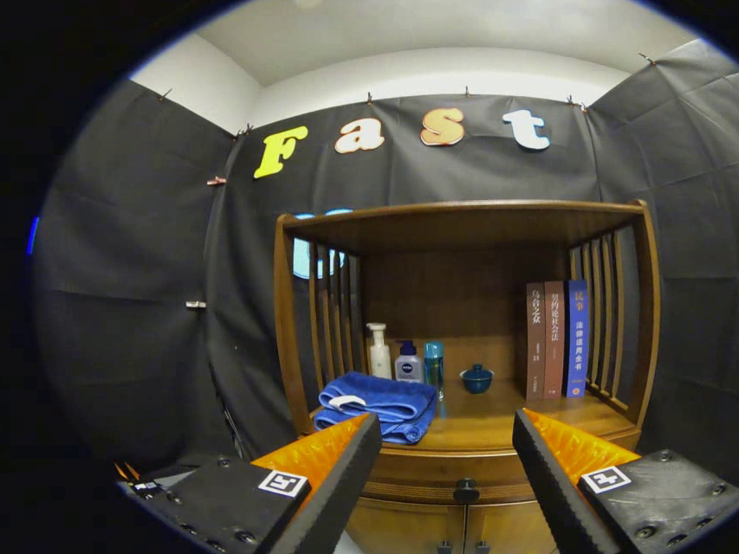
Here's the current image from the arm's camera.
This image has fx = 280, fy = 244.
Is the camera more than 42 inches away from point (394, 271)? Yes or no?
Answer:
No
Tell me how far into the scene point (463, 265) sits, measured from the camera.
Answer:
26.0 inches
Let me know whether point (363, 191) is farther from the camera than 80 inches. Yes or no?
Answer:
No
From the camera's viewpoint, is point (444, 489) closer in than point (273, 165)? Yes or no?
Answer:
Yes
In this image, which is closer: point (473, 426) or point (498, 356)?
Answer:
Point (473, 426)
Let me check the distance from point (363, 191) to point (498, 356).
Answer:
38.4 inches
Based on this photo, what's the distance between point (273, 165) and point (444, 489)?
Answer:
63.5 inches
